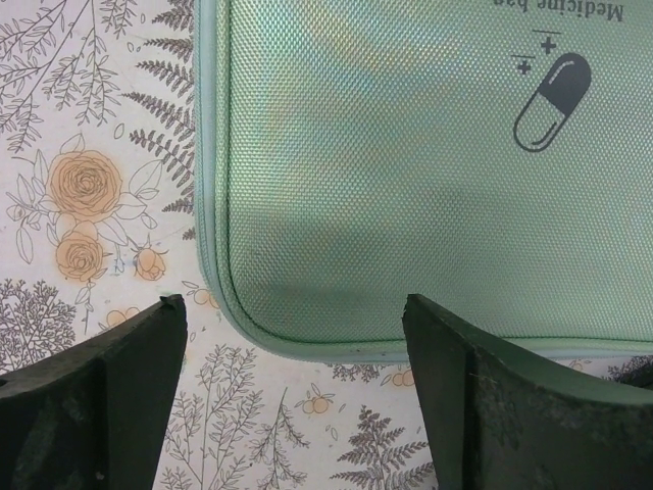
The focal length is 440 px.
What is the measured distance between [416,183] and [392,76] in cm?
4.0

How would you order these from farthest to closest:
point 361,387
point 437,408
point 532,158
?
point 361,387 → point 532,158 → point 437,408

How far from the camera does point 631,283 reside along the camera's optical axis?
19.3 centimetres

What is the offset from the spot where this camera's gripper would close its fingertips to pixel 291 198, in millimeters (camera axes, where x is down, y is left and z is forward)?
(-37, 2, 14)

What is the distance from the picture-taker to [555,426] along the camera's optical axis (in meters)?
0.064

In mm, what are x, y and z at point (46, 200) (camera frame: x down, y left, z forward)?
(-25, 158, 237)

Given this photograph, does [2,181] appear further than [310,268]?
Yes

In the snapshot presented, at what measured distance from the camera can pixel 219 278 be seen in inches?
6.40

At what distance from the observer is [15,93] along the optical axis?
228mm

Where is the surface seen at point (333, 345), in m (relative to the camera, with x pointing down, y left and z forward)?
(0.040, -0.002, 0.174)

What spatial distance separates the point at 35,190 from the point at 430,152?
0.212m

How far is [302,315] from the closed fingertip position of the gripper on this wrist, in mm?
23

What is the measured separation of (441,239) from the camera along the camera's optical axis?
178 millimetres

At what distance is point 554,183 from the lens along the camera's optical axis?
0.594 ft

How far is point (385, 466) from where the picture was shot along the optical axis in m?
0.292

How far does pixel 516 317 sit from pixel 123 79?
233mm

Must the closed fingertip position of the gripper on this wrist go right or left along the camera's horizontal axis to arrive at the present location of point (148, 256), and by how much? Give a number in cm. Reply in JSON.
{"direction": "left", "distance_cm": 9.3}

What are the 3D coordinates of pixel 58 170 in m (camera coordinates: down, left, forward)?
(-0.042, 0.150, 0.237)

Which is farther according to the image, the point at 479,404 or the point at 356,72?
the point at 356,72

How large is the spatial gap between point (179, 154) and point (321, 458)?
0.689 feet

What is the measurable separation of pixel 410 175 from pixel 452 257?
0.123 feet

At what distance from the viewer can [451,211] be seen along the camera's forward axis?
0.177 meters

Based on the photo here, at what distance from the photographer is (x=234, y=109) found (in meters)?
0.157

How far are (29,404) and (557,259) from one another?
18.8 cm

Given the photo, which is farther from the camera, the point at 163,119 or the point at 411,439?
the point at 411,439

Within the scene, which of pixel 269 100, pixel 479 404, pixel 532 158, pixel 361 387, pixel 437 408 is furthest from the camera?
pixel 361 387

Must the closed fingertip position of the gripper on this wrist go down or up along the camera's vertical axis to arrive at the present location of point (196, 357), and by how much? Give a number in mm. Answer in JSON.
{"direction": "down", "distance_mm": 48}
